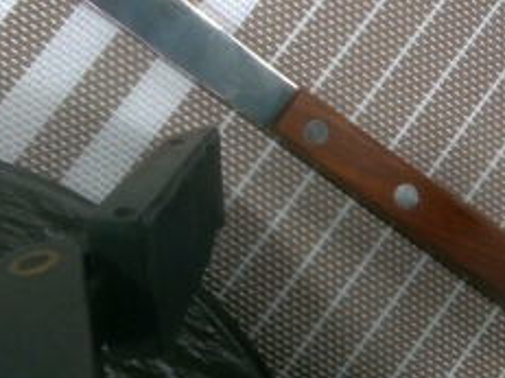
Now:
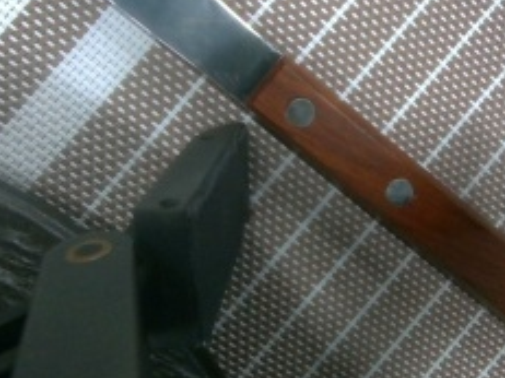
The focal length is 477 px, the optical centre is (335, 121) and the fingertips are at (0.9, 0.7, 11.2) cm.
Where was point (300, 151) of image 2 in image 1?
[318, 167]
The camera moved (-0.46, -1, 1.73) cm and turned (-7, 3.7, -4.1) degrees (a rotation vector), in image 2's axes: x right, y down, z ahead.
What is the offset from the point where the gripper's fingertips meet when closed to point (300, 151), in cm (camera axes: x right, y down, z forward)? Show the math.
Same point in image 1: (318, 167)
Lens distortion: small
Corrected for the turn = (318, 167) rotated by (7, -3.7, 4.1) degrees = (286, 106)
Shift in y = 106 - 151 = -45 px
Pixels from centre = 106 - 121 = -15 px
Depth = (focal length * move down - pixels from centre * move ahead) / shift = (477 * (-1) - (-15) * 1.73) / (-45) = (-477 - (-25.95)) / (-45) = -451.05 / (-45) = 10.0 cm
Right of the camera = (x - centre x) * depth / focal length = (300 - 335) * 10.0 / 477 = -0.7 cm
Down from the camera = (y - centre y) * depth / focal length = (151 - 121) * 10.0 / 477 = 0.6 cm
Offset = (right, down, depth) - fingertips = (-0.7, 0.6, 10.0) - (0.9, 0.7, 11.2) = (-1.6, -0.1, -1.2) cm
Between the fingers? yes
